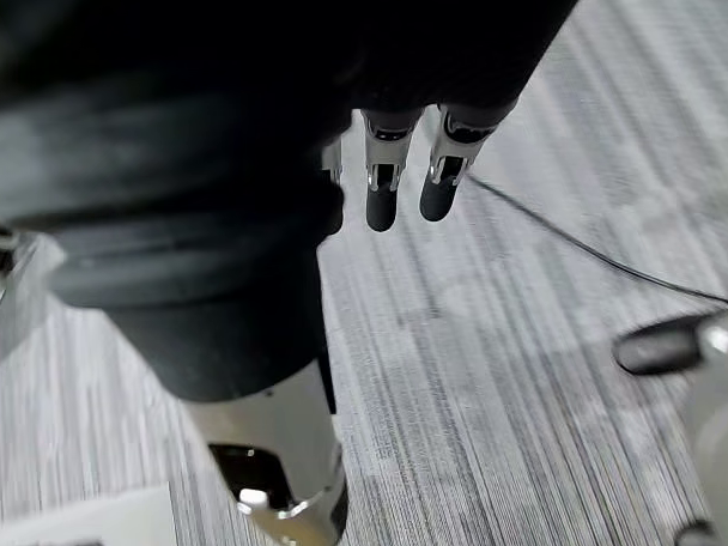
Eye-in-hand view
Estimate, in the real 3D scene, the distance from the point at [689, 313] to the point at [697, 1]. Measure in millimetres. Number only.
457

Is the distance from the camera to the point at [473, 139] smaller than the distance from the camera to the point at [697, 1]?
Yes

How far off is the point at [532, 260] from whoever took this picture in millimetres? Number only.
554

